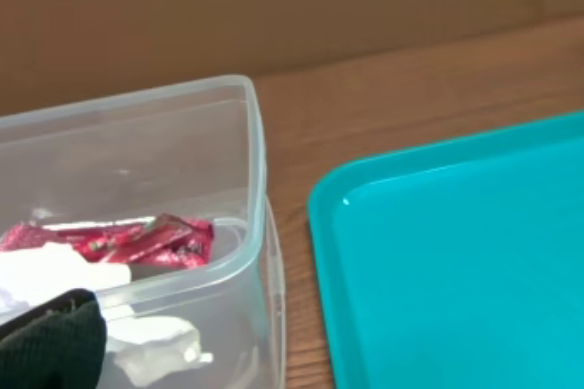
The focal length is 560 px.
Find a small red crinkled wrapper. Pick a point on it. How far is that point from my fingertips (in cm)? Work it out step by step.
Where the fingertips would meet: at (366, 320), depth ~ 9.5 cm
Small red crinkled wrapper: at (168, 241), depth ~ 33.0 cm
Ahead = object depth - fingertip depth = 33.0 - 9.5 = 23.5 cm
Right of the fingertips ~ -12.0 cm
Down from the fingertips ~ 3.6 cm
Straight-line distance = sqrt(ahead**2 + right**2 + down**2) = sqrt(23.5**2 + (-12.0)**2 + 3.6**2) = 26.6 cm
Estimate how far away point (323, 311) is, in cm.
29.6
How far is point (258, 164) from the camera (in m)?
0.259
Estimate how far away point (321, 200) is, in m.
0.381
